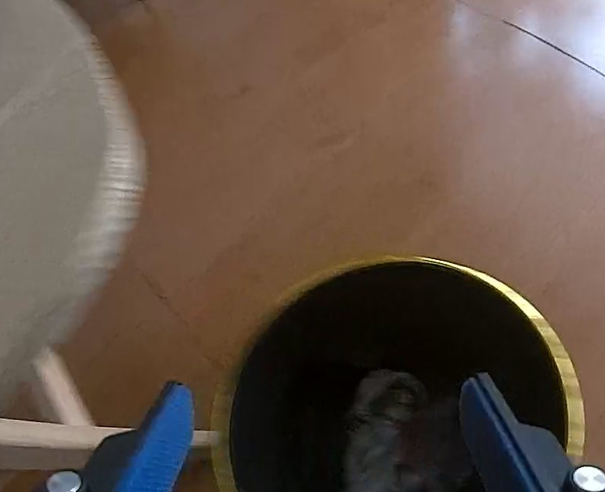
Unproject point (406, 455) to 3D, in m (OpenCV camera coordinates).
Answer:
(0.112, 0.227, 0.473)

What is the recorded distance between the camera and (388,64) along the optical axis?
0.811m

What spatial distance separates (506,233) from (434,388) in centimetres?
25.2

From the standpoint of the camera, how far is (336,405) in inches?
20.02

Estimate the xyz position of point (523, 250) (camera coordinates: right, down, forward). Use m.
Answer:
(0.297, 0.003, 0.591)

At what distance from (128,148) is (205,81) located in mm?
763

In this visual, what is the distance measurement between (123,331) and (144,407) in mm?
124

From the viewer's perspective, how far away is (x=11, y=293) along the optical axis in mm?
172

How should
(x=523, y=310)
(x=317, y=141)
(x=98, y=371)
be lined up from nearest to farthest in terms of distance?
(x=523, y=310) < (x=98, y=371) < (x=317, y=141)

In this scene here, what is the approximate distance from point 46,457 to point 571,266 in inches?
25.02

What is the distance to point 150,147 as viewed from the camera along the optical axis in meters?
0.849

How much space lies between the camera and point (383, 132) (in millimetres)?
736

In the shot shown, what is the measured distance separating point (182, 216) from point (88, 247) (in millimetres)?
580

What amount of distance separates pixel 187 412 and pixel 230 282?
0.568 metres

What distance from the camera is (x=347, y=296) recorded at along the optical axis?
0.375 meters

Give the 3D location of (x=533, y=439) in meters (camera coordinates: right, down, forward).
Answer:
(0.045, 0.038, 0.081)

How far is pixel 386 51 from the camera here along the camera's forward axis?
2.722 feet

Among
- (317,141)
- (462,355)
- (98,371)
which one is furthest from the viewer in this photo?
(317,141)

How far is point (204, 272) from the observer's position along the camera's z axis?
689mm

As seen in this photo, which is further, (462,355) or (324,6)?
(324,6)

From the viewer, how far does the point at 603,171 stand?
2.017 feet

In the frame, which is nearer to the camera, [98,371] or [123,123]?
[123,123]
